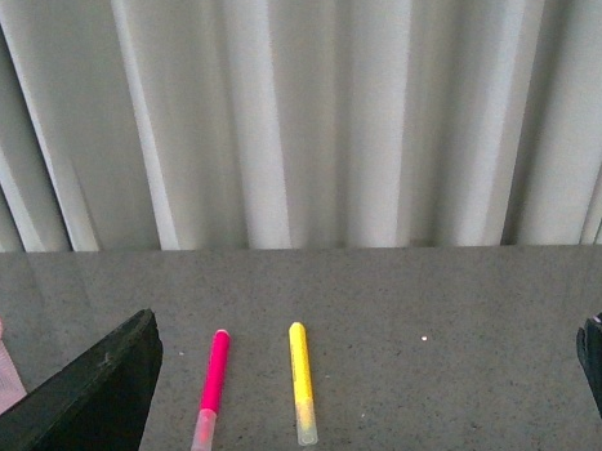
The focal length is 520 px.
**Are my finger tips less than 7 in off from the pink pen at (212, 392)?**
No

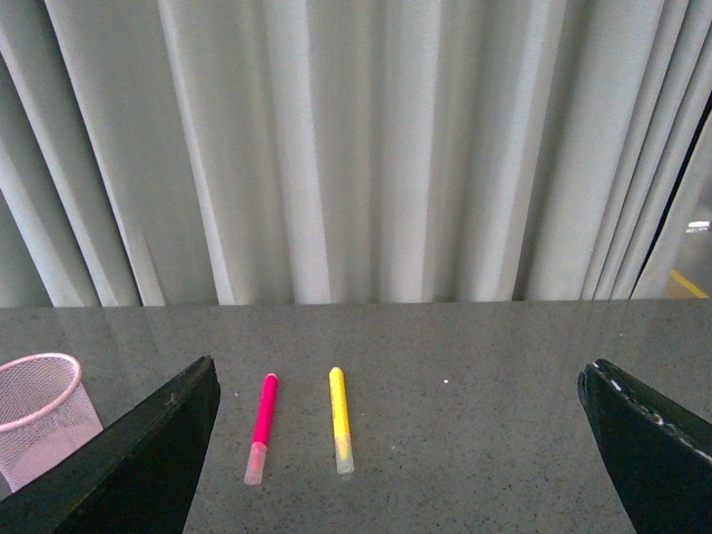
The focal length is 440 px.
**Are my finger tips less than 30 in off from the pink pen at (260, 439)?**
Yes

